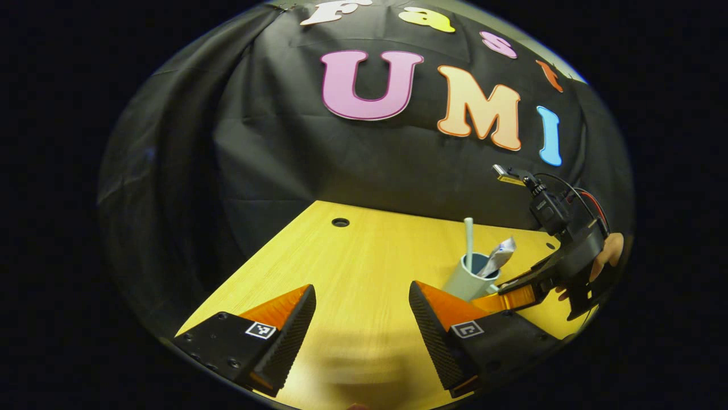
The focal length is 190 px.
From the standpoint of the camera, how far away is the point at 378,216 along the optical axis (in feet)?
1.905

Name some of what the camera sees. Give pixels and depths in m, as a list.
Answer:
- cup (469, 279): 0.224 m

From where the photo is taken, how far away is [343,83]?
422 mm

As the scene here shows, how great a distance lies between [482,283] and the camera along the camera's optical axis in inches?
8.26

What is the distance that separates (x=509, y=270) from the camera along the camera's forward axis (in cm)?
34.6

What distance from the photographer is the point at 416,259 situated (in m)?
0.391

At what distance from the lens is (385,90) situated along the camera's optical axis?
42.6 centimetres

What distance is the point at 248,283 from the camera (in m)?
0.247

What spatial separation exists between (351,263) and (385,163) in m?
0.351

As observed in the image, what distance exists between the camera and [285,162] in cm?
53.7

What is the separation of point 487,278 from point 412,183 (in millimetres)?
403

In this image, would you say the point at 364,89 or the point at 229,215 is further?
the point at 229,215

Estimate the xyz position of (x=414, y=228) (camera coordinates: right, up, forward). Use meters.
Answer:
(0.155, -0.070, 0.530)

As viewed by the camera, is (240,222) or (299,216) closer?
(299,216)

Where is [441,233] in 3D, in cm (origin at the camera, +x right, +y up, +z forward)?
(24.2, -8.8, 52.2)

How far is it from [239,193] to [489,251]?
870 mm

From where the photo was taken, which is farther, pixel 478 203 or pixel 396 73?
pixel 478 203

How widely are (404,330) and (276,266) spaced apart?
0.260 meters
